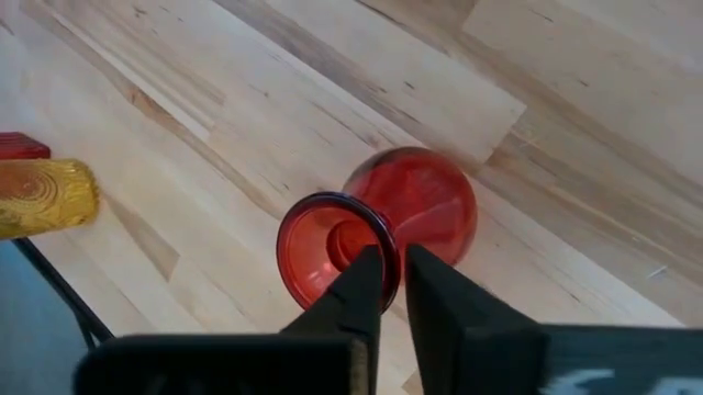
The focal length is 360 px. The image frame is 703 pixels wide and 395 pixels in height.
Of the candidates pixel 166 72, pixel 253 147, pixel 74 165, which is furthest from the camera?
pixel 74 165

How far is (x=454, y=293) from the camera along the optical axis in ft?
0.237

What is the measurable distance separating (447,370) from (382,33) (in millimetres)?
179

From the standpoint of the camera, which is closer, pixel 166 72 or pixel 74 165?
pixel 166 72

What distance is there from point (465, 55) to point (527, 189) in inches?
2.96

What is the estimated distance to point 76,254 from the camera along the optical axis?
347mm

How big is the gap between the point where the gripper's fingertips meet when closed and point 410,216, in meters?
0.034

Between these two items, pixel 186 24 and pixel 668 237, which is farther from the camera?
pixel 186 24

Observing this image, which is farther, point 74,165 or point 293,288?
point 74,165

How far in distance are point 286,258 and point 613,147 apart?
154 mm

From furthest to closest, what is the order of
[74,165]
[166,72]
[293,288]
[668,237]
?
[74,165], [166,72], [668,237], [293,288]

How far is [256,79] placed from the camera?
0.234m

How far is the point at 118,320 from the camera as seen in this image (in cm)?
33.6

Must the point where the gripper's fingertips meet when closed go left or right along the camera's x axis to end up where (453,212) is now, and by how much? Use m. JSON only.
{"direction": "right", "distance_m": 0.030}

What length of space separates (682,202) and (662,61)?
62mm

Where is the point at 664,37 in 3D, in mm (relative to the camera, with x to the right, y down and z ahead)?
(129, -68, 150)

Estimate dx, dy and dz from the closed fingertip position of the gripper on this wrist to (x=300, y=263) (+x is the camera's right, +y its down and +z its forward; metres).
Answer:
(-0.030, 0.004, 0.011)

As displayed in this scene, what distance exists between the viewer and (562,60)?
165mm

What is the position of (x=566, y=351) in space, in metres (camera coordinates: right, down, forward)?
(0.021, 0.015, 0.035)

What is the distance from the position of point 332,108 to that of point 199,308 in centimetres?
19.8

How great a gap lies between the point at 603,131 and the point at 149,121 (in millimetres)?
303

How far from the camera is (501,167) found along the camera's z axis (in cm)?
18.3

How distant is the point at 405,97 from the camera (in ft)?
0.646

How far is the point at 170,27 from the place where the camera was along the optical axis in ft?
0.843

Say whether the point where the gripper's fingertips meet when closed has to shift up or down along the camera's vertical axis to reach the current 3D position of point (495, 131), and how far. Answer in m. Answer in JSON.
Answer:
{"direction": "up", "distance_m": 0.053}

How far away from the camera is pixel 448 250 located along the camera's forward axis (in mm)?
152

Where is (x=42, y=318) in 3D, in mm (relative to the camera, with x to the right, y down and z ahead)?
(-351, 133, 390)
